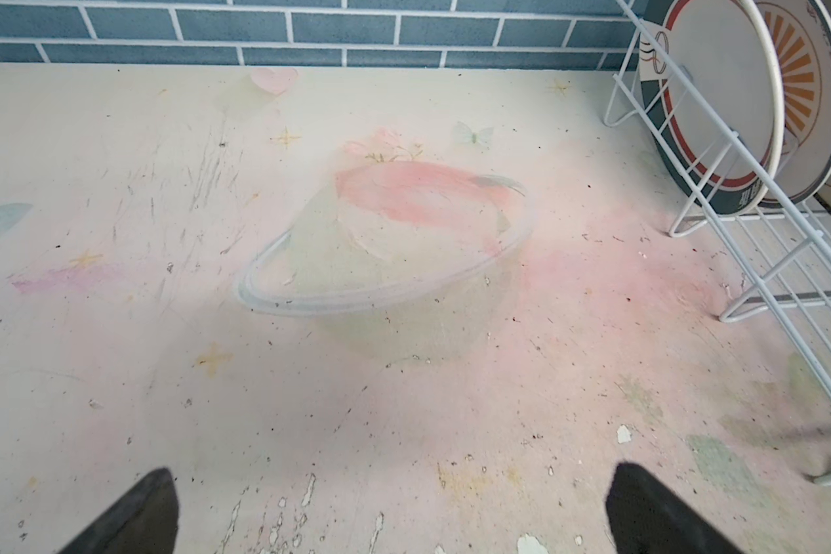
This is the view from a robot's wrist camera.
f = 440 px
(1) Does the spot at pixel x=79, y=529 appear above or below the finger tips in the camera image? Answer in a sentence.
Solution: The spot at pixel x=79, y=529 appears below the finger tips in the camera image.
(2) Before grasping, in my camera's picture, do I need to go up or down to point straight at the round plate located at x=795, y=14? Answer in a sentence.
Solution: In image space, the end effector points at the round plate located at x=795, y=14 after moving up.
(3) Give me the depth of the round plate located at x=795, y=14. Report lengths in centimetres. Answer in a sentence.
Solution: From the lens, the round plate located at x=795, y=14 is about 29.7 centimetres away.
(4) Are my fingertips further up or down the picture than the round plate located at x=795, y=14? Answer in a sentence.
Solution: The fingertips are further down in the picture.
